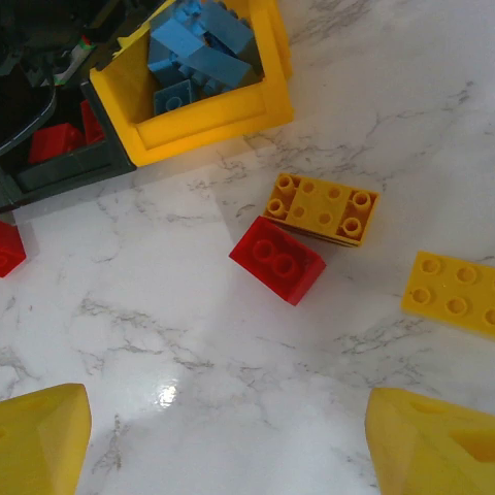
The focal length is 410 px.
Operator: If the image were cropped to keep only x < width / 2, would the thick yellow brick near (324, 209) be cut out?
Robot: yes
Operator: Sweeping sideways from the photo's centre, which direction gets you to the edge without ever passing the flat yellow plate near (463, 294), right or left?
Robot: left
